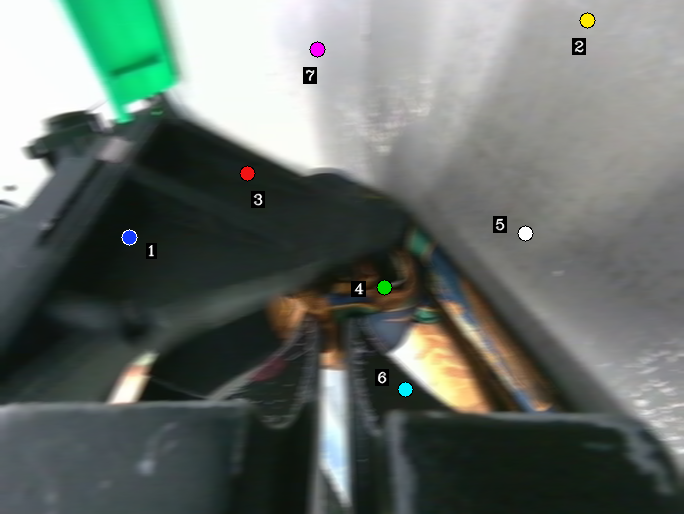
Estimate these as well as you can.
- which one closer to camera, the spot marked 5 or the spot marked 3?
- The spot marked 5
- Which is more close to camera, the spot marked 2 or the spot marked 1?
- The spot marked 2
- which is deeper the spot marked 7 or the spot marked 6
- The spot marked 7
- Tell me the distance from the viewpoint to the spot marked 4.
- 14.2 centimeters
